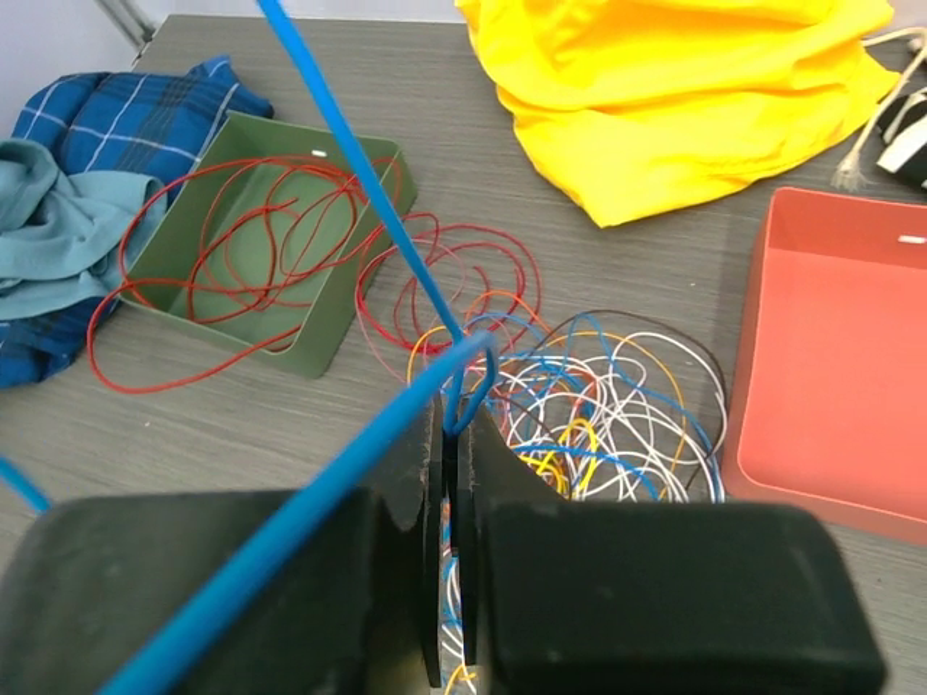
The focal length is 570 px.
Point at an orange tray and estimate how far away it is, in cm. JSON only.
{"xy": [829, 401], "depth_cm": 37.4}
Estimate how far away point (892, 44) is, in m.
0.470
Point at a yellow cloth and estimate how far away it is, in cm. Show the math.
Position in the image: (655, 107)
Edges: (513, 112), (871, 112)
Span in the image = 871 - 513 = 358 px
Physical span: about 28.0 cm
Distance = focal length * physical span / span in the image = 570 * 28.0 / 358 = 44.6 cm
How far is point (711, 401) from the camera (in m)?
0.391
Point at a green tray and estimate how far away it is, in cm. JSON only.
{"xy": [246, 136], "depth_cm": 53.7}
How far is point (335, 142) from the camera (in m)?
0.486
